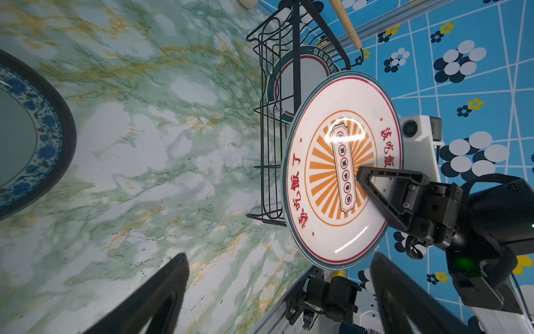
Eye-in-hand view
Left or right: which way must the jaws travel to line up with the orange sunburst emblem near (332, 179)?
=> Right
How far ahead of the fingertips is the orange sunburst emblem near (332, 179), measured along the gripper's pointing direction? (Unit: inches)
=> Roughly 3.7 in
